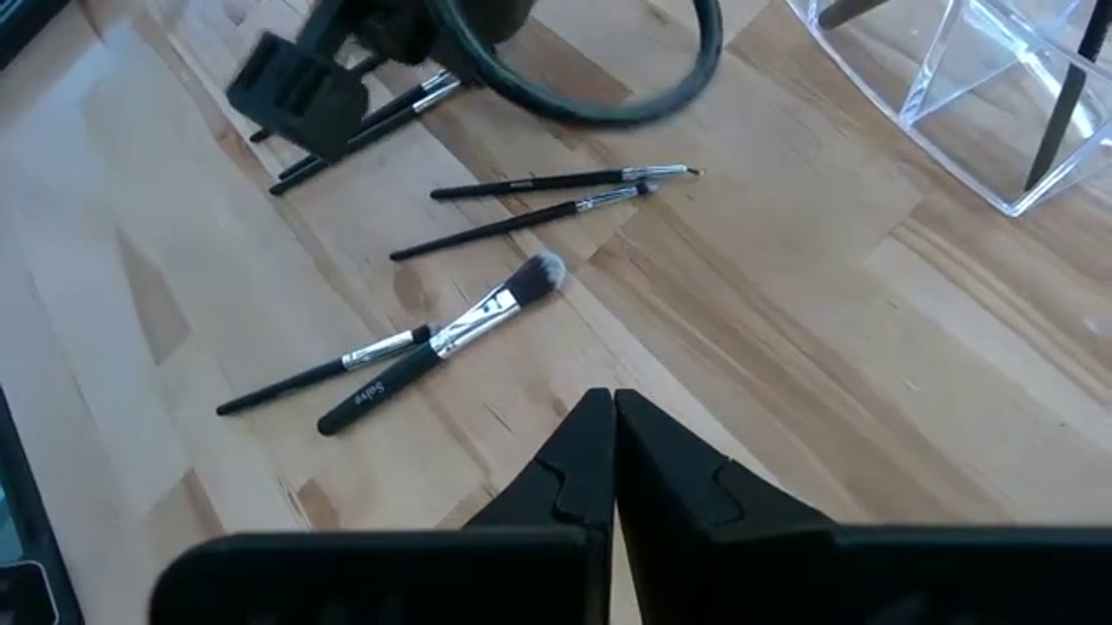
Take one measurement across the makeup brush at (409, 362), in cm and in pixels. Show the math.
Physical size: about 14.5 cm
Edge pixels: (318, 424), (562, 261)
Size in pixels = sqrt((562 - 318)^2 + (424 - 261)^2) = 293 px
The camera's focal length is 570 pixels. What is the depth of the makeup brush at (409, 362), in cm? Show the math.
Depth = focal length * physical size / size in pixels = 570 * 14.5 / 293 = 28.2 cm
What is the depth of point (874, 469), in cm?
21.3
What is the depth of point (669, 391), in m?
0.24
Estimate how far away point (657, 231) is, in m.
0.26
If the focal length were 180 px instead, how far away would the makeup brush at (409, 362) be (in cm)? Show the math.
Depth = focal length * physical size / size in pixels = 180 * 14.5 / 293 = 8.9 cm
